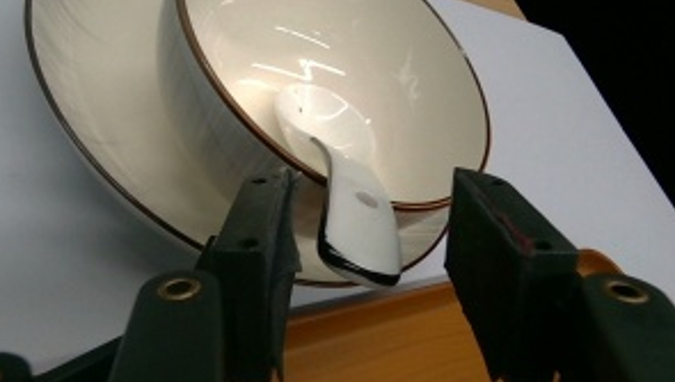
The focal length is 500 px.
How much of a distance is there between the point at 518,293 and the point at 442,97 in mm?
128

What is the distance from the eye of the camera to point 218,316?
0.204ft

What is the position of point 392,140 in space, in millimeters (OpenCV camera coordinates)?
(21, -20, 196)

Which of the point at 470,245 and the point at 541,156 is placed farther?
the point at 541,156

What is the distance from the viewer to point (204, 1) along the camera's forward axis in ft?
0.53

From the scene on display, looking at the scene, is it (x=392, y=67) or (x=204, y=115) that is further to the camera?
(x=392, y=67)

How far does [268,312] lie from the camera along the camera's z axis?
74mm

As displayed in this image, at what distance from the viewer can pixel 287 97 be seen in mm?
190

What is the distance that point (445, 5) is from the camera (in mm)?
384

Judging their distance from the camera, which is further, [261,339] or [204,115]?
[204,115]

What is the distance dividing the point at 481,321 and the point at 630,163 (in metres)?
0.43

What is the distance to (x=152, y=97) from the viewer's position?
182 mm

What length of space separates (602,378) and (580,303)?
0.44 inches

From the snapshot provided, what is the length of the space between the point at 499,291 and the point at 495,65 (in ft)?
1.10

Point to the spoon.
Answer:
[355,202]

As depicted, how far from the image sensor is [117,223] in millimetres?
160

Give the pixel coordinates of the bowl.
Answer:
(355,51)

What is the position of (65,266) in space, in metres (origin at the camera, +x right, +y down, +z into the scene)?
(-0.081, 0.022, 0.145)

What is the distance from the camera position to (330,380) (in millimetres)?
171

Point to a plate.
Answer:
(92,62)
